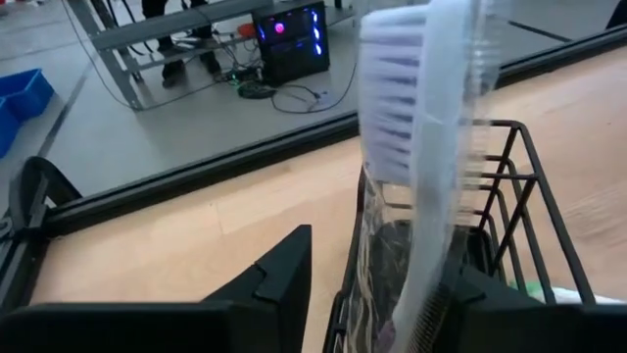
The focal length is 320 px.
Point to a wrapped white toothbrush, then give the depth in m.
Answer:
(431, 176), 0.056 m

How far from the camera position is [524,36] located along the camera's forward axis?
2354 mm

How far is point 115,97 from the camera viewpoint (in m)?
2.532

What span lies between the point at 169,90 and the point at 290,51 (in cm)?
103.2

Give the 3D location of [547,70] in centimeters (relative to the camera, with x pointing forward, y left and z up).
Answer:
(37.3, -27.5, 13.0)

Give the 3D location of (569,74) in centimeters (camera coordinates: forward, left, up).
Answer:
(36.5, -29.5, 12.3)

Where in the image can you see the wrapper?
(460, 246)

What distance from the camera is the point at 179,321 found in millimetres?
35

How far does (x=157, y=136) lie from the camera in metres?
2.006

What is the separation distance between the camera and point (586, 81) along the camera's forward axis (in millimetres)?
349

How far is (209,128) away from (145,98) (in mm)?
849

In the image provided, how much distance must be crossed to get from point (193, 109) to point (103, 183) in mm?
773

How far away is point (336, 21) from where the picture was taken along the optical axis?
2.855 metres

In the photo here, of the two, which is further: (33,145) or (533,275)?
(33,145)

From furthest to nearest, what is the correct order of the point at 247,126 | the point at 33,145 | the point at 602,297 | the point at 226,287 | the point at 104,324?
the point at 33,145 → the point at 247,126 → the point at 602,297 → the point at 226,287 → the point at 104,324

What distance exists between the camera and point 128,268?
0.798 ft

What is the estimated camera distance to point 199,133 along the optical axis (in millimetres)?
1970

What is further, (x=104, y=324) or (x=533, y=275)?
(x=533, y=275)

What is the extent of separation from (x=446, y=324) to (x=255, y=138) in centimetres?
183.7

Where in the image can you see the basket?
(529, 167)
